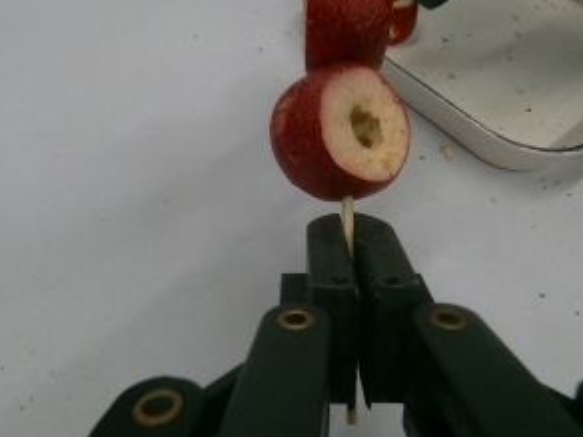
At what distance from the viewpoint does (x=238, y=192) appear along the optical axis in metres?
0.156

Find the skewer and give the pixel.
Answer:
[348, 218]

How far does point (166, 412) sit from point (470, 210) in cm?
13.2

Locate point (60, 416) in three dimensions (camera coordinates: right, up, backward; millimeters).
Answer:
(-61, -52, -113)

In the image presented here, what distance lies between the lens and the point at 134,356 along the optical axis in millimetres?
123

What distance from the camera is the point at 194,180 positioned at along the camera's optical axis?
0.158 m

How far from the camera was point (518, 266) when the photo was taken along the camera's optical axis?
14.4 centimetres

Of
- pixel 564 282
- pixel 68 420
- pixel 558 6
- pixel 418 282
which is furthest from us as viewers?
pixel 558 6

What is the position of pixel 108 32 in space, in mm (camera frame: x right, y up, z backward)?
(-86, 88, -205)

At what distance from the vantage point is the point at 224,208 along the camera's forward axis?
152 mm

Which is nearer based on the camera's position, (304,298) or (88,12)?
(304,298)

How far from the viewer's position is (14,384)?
0.117 m

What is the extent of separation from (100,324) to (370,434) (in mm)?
83

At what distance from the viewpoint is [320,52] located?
0.091 m

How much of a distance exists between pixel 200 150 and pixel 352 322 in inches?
4.36

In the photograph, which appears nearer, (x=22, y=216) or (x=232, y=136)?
(x=22, y=216)

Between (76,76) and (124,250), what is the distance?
0.093 meters

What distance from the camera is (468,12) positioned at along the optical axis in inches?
8.74
